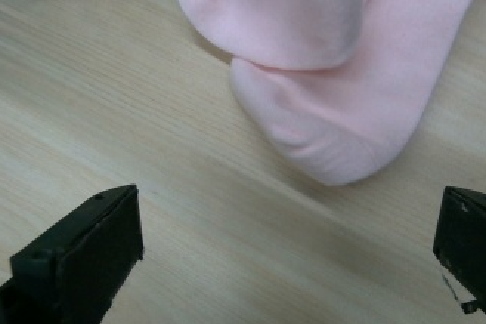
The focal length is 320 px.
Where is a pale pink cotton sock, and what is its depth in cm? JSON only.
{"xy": [296, 34], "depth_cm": 14.3}
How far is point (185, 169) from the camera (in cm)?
14.4
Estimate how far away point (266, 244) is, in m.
0.139
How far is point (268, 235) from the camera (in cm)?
13.9
